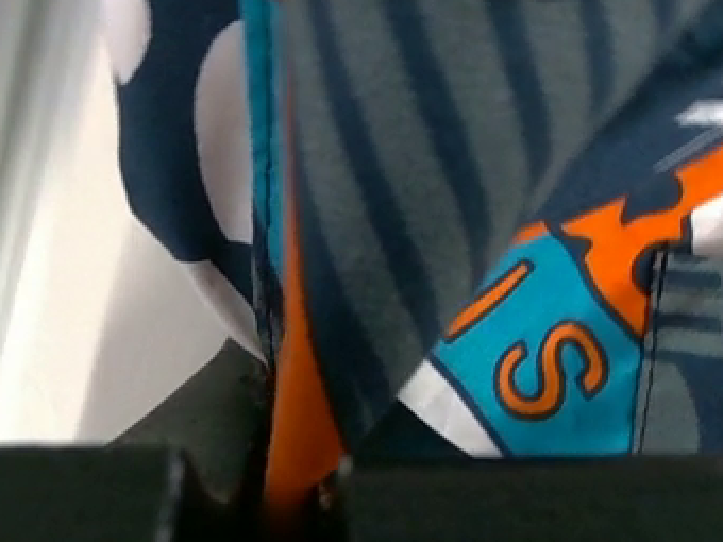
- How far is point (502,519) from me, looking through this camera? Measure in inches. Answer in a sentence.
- The estimated depth of point (502,519) from the camera is 1.3 inches.
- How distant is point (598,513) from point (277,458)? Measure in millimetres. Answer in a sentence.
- Measured in 3D, the distance from point (277,458) to point (598,513) is 48 millimetres.
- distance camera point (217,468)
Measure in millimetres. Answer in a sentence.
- The estimated depth of point (217,468) from the camera is 72 millimetres.
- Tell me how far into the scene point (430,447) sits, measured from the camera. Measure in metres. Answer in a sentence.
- The range from the camera to point (430,447) is 0.083 metres.
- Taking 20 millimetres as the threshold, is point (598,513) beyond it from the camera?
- yes
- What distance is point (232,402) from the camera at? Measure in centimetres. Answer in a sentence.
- Along the camera's viewing axis, point (232,402) is 9.2 centimetres out.
